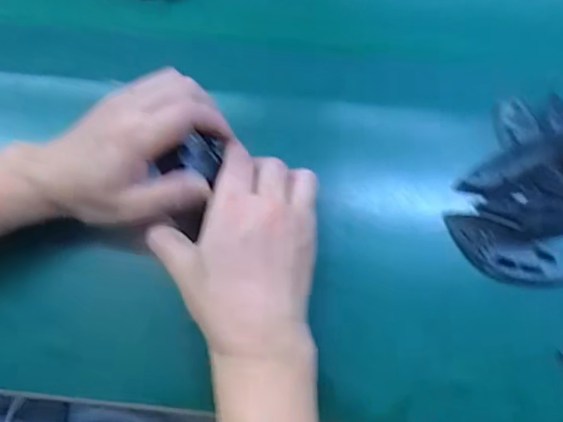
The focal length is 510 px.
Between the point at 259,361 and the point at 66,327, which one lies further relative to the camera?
the point at 66,327

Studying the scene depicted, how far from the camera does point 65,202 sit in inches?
14.43

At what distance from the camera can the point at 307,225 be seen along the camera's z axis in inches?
13.98

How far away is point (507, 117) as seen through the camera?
0.400 meters

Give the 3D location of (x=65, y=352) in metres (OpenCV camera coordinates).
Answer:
(-0.163, 0.107, 0.406)

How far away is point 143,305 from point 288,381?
0.489 feet

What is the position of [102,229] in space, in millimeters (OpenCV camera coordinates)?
(-132, 13, 391)

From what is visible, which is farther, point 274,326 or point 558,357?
point 558,357

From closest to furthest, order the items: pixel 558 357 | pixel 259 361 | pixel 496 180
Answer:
pixel 259 361, pixel 558 357, pixel 496 180

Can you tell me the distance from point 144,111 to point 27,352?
0.204 metres

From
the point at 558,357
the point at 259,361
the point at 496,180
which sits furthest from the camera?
the point at 496,180

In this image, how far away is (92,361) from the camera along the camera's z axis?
407mm

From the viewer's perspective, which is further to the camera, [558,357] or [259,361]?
[558,357]

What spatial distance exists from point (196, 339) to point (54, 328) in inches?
4.21

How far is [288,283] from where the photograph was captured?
33.0 cm

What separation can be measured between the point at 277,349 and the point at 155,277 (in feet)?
0.433

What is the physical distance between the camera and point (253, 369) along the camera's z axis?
12.12 inches

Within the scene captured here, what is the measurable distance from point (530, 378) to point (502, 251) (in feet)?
0.298

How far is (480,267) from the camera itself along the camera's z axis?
0.377 metres

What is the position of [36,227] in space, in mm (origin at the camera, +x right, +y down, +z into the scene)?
(-177, 12, 390)

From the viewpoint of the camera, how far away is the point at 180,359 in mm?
404

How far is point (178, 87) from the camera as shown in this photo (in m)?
0.367

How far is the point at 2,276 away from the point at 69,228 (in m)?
0.060
